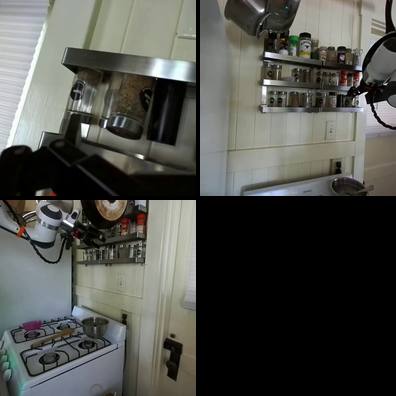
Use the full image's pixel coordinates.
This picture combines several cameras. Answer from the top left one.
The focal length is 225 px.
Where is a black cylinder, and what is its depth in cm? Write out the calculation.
Position in the image: (167, 111)
Edge pixels: (151, 109), (181, 114)
Size in the image = sqrt((181 - 151)^2 + (114 - 109)^2) = 30 px
Actual size ≈ 3.7 cm
Depth = focal length * actual size / size in the image = 225 * 3.7 / 30 = 27.8 cm
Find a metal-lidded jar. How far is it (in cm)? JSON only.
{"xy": [132, 99], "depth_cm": 27.6}
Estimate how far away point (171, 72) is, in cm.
27.0
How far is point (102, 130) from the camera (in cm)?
36.9
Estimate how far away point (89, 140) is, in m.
0.371
